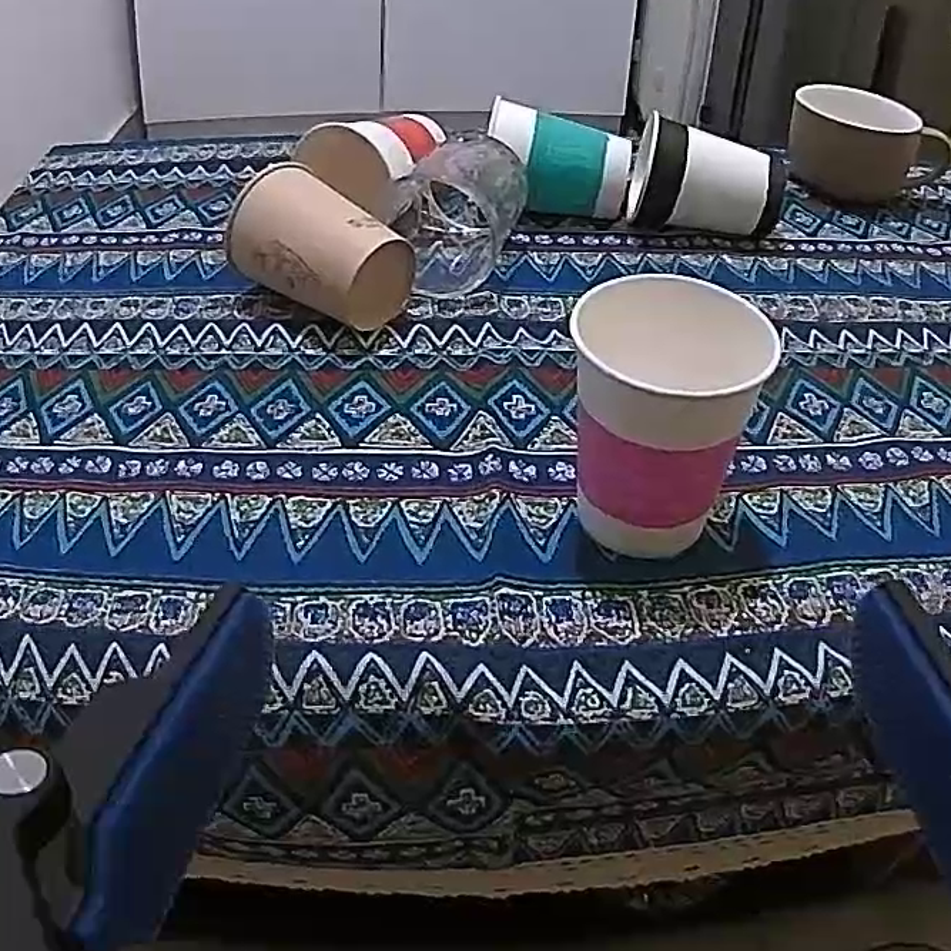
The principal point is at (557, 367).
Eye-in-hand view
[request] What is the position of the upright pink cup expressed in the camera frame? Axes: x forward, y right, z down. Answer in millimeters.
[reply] 294, 34, 22
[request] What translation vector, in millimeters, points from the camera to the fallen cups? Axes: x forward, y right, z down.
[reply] 417, -121, -51
